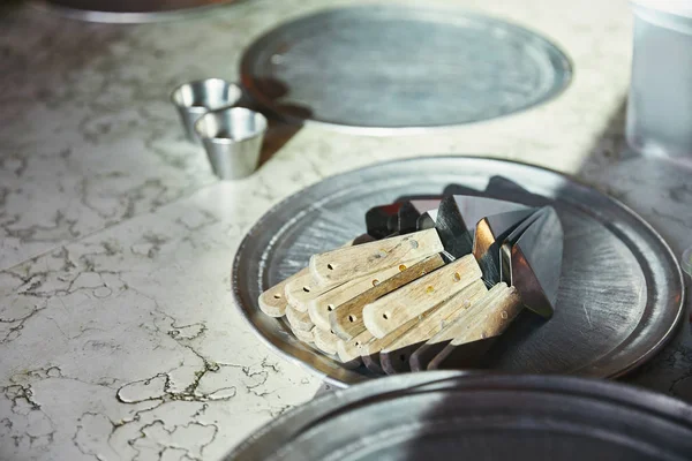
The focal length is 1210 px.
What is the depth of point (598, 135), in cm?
114.5
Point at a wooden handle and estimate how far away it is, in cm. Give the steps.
Position in the image: (373, 257)
Edges: (311, 272), (438, 240)
Apparent span = sqrt((438 - 311)**2 + (272 - 240)**2) = 131 px
True span ~ 9.5 cm
Depth = focal length * true span / apparent span = 1210 * 9.5 / 131 = 87.7 cm
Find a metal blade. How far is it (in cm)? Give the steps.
Position in the image: (539, 263)
Edges: (534, 311), (546, 206)
Apparent span = sqrt((546 - 534)**2 + (311 - 206)**2) = 106 px
True span ~ 7.9 cm
Depth = focal length * true span / apparent span = 1210 * 7.9 / 106 = 90.2 cm
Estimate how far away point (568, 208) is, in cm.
101.2
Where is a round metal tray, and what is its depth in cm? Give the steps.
Position in the image: (592, 278)
Edges: (246, 236), (682, 292)
Apparent span = sqrt((682 - 246)**2 + (292 - 236)**2) = 440 px
True span ~ 34.2 cm
Depth = focal length * true span / apparent span = 1210 * 34.2 / 440 = 94.0 cm
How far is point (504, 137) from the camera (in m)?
1.134
